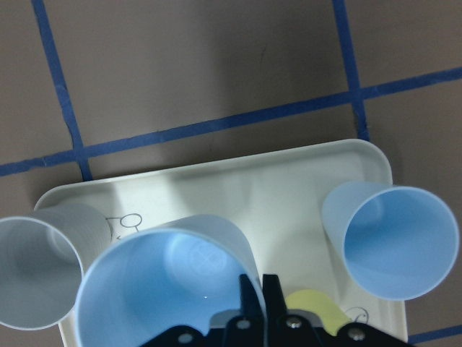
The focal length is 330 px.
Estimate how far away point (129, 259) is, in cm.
17.9
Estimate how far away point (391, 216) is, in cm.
27.4
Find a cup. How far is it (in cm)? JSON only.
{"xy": [50, 246], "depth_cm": 28.9}
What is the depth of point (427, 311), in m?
0.32
